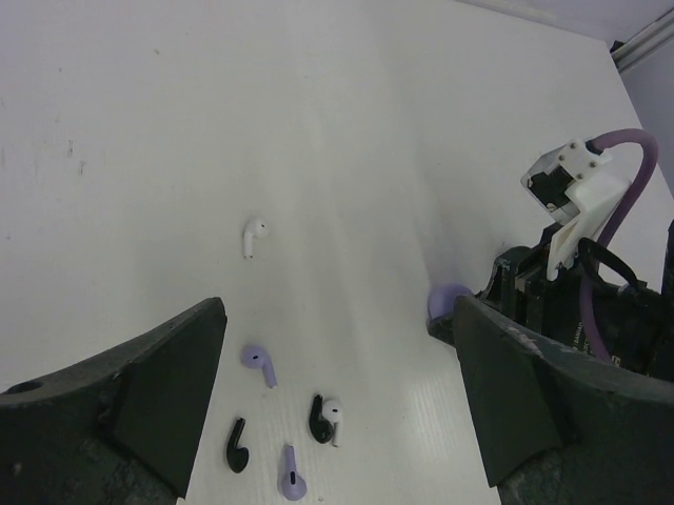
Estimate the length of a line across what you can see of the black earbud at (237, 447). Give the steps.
True size ≈ 3.3 cm
Edge pixels: (237, 418), (237, 472)
Apparent size = 472 − 418 = 54 px
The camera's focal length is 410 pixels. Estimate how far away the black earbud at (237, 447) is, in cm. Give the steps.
Distance from the camera = focal length × true size / apparent size = 410 × 3.3 / 54 = 25.1 cm
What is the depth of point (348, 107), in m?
0.402
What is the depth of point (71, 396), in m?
0.068
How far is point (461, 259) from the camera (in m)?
0.402
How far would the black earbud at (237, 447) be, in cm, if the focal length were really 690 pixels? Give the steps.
Distance from the camera = focal length × true size / apparent size = 690 × 3.3 / 54 = 42.2 cm
